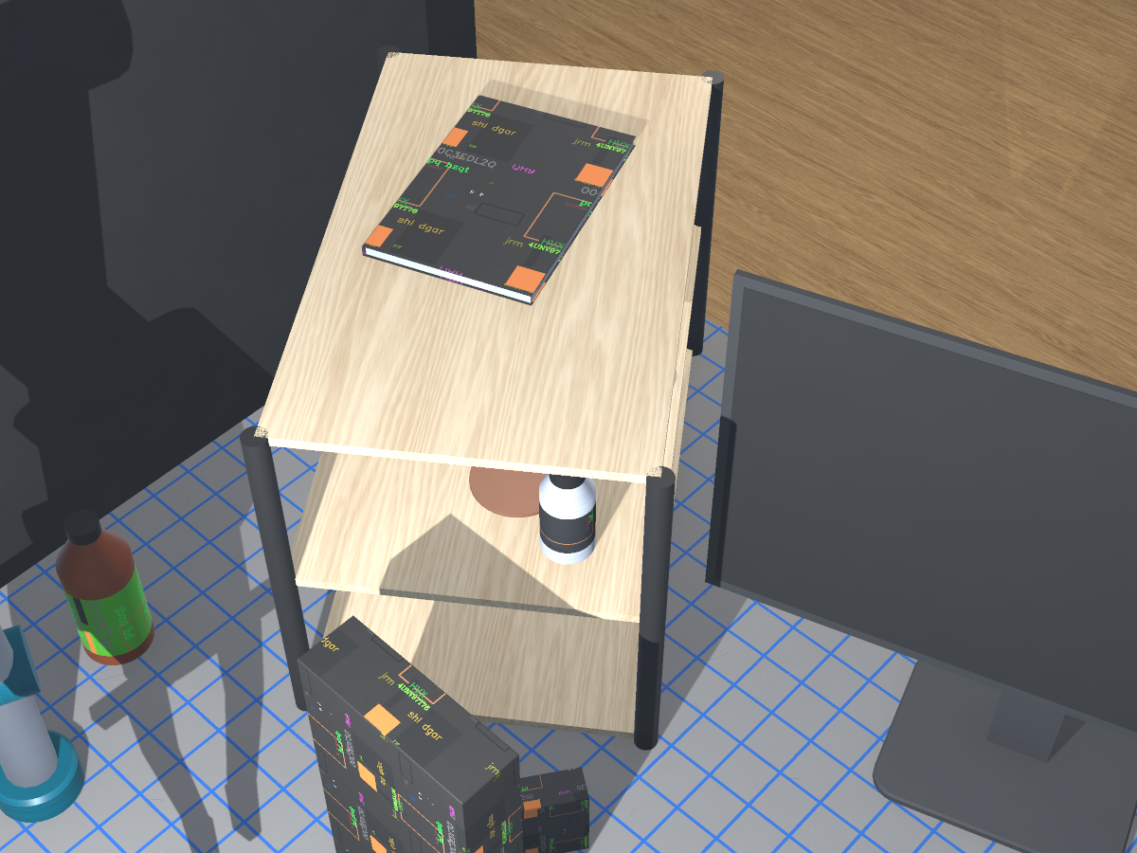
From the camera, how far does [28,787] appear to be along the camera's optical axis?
1.475m

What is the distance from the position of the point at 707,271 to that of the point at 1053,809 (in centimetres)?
64.4

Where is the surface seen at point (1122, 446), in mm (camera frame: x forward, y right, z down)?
(1216, 393, 14)

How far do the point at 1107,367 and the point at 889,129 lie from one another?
0.684 metres

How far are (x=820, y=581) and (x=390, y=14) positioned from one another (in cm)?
78.6

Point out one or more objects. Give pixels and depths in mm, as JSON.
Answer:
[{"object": "box", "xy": [555, 812], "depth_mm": 1418}]

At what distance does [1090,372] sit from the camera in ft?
9.116

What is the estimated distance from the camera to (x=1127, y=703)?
4.600ft

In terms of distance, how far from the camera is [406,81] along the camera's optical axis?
5.308 feet

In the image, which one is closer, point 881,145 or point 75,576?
point 75,576

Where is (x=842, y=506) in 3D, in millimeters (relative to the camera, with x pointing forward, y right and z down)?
(1390, 222, 65)

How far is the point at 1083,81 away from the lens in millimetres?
3310

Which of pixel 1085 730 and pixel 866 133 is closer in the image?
pixel 1085 730

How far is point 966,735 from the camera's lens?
1.539 metres

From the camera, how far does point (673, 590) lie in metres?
1.661

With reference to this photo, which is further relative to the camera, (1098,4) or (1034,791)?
(1098,4)

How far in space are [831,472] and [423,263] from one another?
1.239 feet

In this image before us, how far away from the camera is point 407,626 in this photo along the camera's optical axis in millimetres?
1622
